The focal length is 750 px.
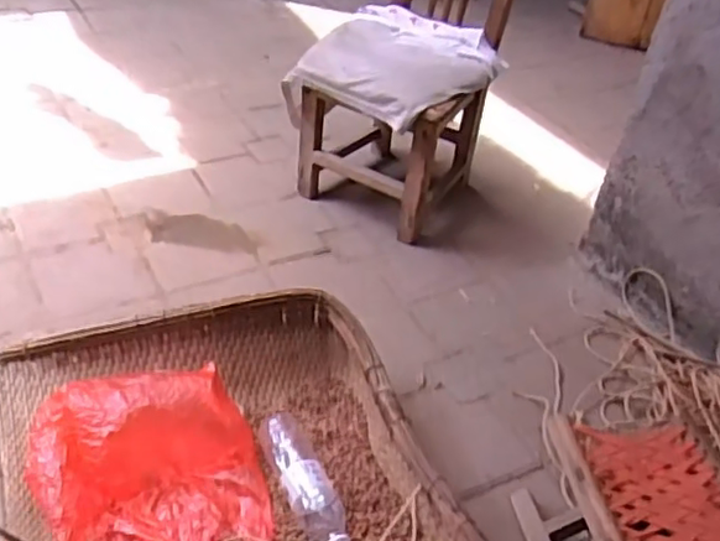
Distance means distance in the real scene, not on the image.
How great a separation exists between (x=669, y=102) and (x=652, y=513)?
2.603 ft

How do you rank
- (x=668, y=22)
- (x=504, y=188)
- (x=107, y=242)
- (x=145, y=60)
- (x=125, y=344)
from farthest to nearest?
(x=145, y=60)
(x=504, y=188)
(x=107, y=242)
(x=668, y=22)
(x=125, y=344)

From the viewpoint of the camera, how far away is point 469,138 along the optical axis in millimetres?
1805

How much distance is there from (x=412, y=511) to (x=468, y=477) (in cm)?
17.1

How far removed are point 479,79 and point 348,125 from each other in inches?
22.83

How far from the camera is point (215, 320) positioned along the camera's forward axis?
46.45 inches

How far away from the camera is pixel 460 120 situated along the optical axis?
70.22 inches

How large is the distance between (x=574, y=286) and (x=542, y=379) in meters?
0.378

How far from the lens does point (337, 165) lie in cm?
174.9

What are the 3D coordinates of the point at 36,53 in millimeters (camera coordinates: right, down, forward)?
(-991, -662, 2274)

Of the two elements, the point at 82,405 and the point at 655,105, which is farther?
the point at 655,105

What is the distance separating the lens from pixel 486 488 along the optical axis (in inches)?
44.85

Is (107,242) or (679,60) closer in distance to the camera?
(679,60)

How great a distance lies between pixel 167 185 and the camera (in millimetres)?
1737

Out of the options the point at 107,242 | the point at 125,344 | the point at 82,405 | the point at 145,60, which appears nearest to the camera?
the point at 82,405

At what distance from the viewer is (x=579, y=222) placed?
1899 millimetres

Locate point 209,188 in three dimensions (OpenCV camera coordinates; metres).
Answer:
(-0.354, -0.191, 1.749)

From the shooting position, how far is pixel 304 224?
1.668 meters

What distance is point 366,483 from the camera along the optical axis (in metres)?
1.081

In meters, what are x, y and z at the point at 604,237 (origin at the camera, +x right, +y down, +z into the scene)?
(0.525, -0.072, 1.622)

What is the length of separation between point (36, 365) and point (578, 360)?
954mm

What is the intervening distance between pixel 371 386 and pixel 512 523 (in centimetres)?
28.4
